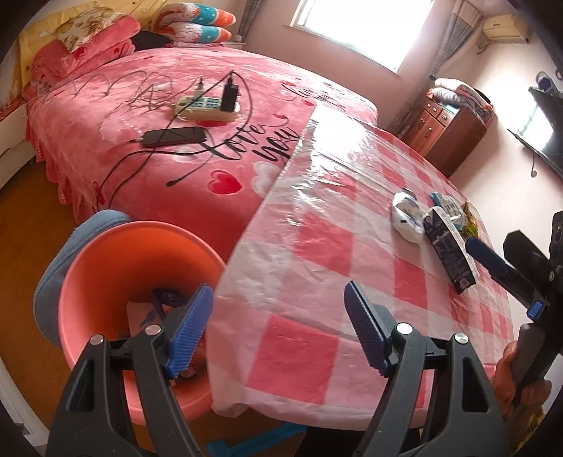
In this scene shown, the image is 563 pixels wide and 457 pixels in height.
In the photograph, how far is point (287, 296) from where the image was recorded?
155mm

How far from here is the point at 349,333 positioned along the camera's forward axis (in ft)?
0.488

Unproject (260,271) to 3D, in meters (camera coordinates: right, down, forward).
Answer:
(-0.013, 0.032, 0.163)

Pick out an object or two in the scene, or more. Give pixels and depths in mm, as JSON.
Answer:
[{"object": "crumpled white pouch", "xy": [407, 219], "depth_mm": 236}, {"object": "bin", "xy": [106, 259], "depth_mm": 202}, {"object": "table", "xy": [316, 253], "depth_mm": 188}, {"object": "dark box", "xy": [450, 257], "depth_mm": 232}]

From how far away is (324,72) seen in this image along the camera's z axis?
6.771ft

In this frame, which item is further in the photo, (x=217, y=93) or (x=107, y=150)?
(x=217, y=93)

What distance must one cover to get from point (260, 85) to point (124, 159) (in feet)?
2.134

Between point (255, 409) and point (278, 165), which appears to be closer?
point (255, 409)

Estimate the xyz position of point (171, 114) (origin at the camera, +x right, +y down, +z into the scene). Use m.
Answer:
(-0.273, -0.293, 0.444)

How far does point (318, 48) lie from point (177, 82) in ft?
7.357

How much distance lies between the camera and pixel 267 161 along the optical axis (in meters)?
0.404

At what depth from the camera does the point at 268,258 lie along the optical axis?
17.1 cm

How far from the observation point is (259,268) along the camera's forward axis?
0.538ft

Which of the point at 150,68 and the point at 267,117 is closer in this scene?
the point at 267,117

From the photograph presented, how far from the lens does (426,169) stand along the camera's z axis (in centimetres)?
46.5

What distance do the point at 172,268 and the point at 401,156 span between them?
1.766 feet

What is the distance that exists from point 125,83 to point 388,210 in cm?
96.3

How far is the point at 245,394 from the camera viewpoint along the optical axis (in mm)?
103
